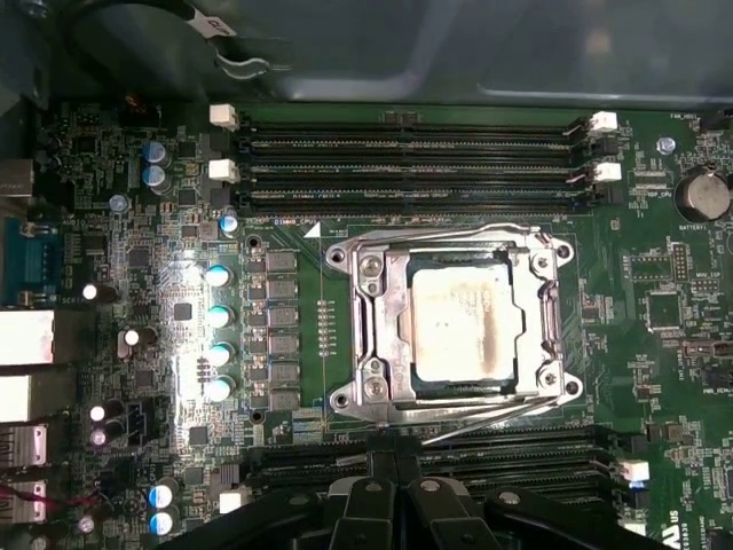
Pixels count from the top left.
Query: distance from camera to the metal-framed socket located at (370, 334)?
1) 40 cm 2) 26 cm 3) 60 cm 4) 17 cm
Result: 4)
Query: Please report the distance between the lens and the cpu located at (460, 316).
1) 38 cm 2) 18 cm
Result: 2)
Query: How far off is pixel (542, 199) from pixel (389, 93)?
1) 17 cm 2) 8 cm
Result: 2)
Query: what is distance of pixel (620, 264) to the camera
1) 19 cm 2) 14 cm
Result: 1)
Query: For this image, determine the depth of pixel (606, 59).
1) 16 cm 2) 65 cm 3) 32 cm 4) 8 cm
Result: 1)
